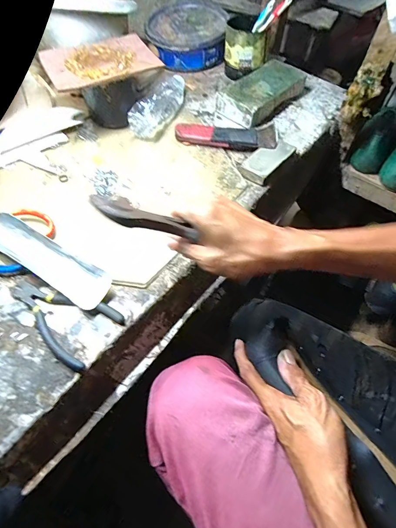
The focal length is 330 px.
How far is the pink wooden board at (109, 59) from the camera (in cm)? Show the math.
Edges: (45, 73), (153, 53)
Actual size across the line of sight ≈ 18.7 cm
Size in pixels = sqrt((153 - 45)^2 + (73 - 53)^2) = 110 px
Distance = focal length * actual size / size in pixels = 330 * 18.7 / 110 = 56.1 cm
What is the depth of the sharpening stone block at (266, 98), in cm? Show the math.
Edges: (217, 118), (299, 69)
Actual size across the line of sight ≈ 18.7 cm
Size in pixels = sqrt((299 - 217)^2 + (118 - 69)^2) = 96 px
Distance = focal length * actual size / size in pixels = 330 * 18.7 / 96 = 64.3 cm
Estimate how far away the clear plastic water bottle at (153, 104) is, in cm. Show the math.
Edges: (181, 76), (135, 136)
Actual size across the line of sight ≈ 14.3 cm
Size in pixels = sqrt((181 - 135)^2 + (136 - 76)^2) = 76 px
Distance = focal length * actual size / size in pixels = 330 * 14.3 / 76 = 62.1 cm
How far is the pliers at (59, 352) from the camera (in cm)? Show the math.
Edges: (12, 292), (125, 323)
Actual size across the line of sight ≈ 13.9 cm
Size in pixels = sqrt((125 - 12)^2 + (323 - 292)^2) = 117 px
Distance = focal length * actual size / size in pixels = 330 * 13.9 / 117 = 39.2 cm
